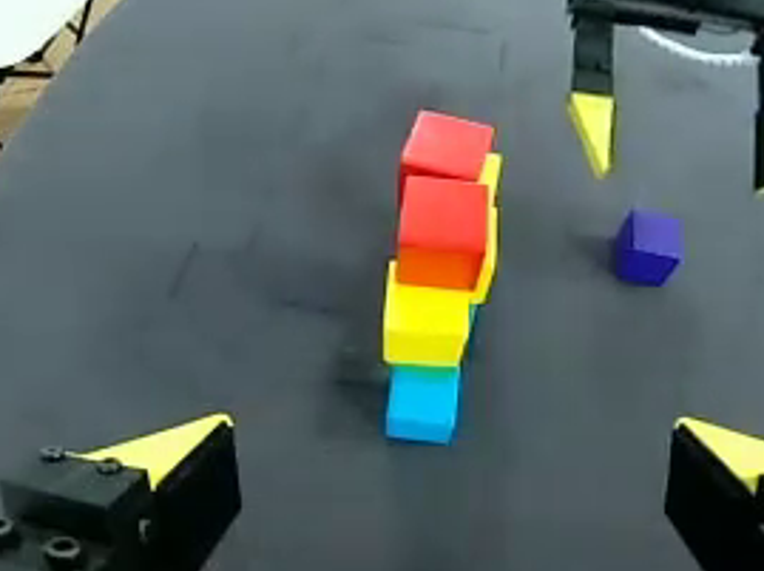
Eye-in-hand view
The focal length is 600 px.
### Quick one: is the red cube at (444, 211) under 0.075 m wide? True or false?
True

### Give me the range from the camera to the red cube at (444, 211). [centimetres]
21.2 cm

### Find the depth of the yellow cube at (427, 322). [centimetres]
21.6 cm

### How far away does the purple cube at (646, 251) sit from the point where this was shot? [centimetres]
32.3 cm

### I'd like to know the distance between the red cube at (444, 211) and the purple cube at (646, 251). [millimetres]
159 mm

